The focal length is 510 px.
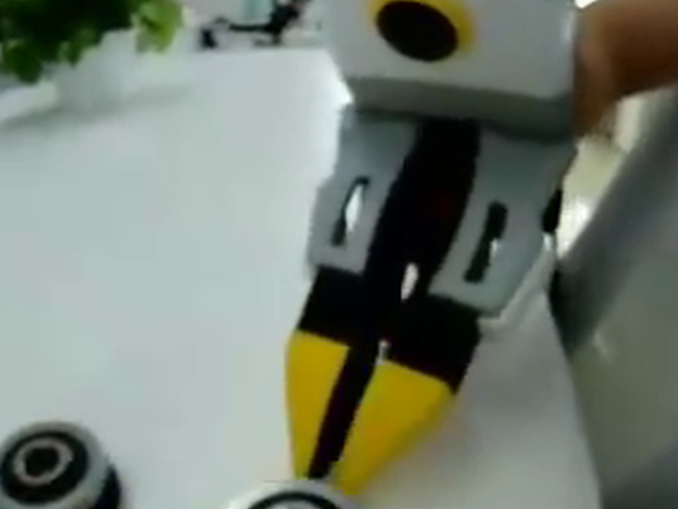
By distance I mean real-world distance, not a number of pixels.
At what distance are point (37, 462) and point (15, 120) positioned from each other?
2.577ft

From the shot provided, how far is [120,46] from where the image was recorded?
2.342 ft

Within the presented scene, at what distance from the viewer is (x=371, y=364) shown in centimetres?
15.9

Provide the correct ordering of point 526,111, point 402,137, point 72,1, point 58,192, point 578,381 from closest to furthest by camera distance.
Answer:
point 526,111, point 402,137, point 578,381, point 58,192, point 72,1

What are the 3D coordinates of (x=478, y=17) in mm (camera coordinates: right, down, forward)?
(36, -60, 116)

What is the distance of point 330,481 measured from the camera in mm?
146

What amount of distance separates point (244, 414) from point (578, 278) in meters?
0.20

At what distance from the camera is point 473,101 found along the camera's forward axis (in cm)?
14.3

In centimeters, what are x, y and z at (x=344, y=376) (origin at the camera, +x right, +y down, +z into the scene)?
(0.2, 3.6, 14.7)

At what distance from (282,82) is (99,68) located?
361 mm

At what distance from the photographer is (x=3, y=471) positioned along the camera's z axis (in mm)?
121

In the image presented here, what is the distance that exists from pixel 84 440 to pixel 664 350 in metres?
0.25

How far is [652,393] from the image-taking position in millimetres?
202

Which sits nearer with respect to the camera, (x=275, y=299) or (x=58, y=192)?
(x=275, y=299)

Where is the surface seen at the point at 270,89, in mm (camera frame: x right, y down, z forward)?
(-115, -291, 858)

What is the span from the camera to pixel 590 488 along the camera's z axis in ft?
0.51

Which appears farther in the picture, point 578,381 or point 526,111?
point 578,381

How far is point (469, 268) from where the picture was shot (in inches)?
5.62

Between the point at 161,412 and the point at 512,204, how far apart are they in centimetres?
14.4

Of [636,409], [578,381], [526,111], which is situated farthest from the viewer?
[578,381]

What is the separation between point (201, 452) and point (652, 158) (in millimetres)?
269

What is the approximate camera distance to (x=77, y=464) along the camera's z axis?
0.13 m

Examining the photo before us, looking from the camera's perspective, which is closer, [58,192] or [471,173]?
[471,173]
